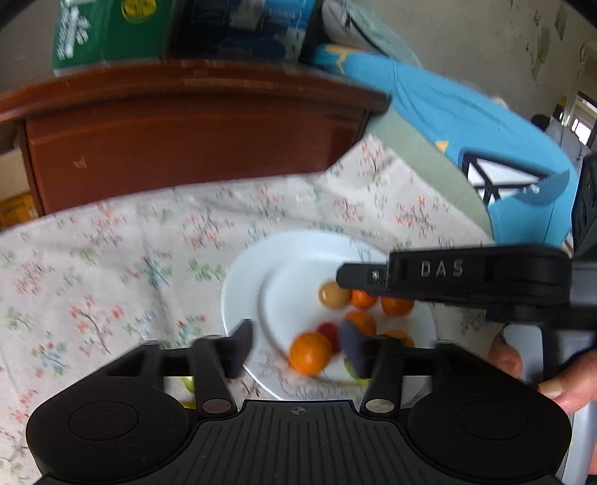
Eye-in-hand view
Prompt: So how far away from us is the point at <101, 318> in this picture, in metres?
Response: roughly 0.186 m

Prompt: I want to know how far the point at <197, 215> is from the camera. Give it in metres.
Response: roughly 0.290 m

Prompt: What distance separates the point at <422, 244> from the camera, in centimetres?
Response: roughly 34.7 cm

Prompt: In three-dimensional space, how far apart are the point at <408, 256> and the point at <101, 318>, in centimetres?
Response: roughly 23.0 cm

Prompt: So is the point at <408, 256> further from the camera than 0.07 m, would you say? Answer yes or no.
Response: yes

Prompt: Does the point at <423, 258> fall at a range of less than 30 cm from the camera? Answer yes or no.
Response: yes

